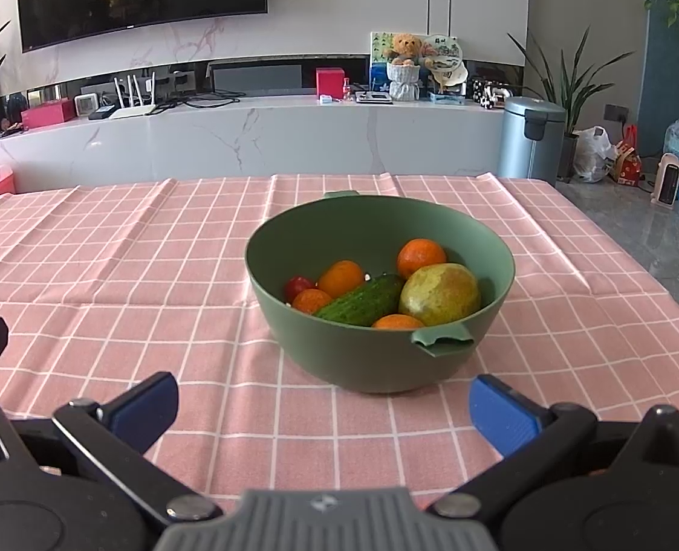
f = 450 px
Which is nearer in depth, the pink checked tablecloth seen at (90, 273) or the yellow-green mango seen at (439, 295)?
yellow-green mango
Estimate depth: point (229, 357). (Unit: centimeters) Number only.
33.9
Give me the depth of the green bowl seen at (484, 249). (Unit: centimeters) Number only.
35.2
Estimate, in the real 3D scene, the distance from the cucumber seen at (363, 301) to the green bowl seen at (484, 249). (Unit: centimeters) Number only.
11.3
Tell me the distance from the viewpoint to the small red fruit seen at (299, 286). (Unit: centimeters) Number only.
36.9
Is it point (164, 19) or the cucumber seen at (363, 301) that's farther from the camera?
point (164, 19)
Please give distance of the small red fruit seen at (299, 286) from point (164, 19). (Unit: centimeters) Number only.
180.8
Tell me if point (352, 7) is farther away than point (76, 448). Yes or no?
Yes.
